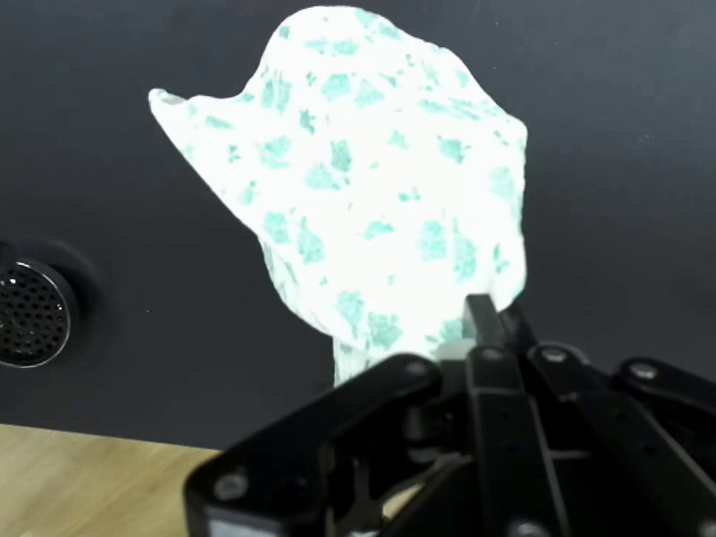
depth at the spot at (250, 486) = 86 mm
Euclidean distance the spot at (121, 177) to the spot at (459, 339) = 387 mm
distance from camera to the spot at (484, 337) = 139 mm
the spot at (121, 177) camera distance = 460 mm
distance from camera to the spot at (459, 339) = 157 mm
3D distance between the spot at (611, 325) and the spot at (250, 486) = 459 mm
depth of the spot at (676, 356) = 481 mm
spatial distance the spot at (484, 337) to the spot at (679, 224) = 398 mm
